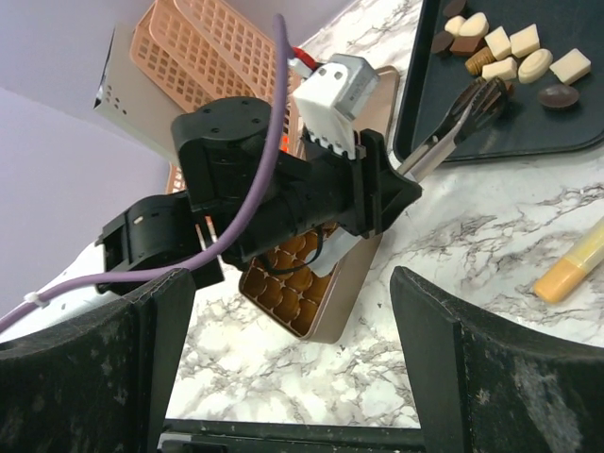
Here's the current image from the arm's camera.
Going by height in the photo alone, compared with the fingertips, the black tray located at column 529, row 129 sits higher.
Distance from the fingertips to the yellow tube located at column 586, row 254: 31 centimeters.
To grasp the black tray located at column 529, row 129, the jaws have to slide right.
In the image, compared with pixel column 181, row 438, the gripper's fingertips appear higher.
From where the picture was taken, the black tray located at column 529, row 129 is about 40 centimeters away.
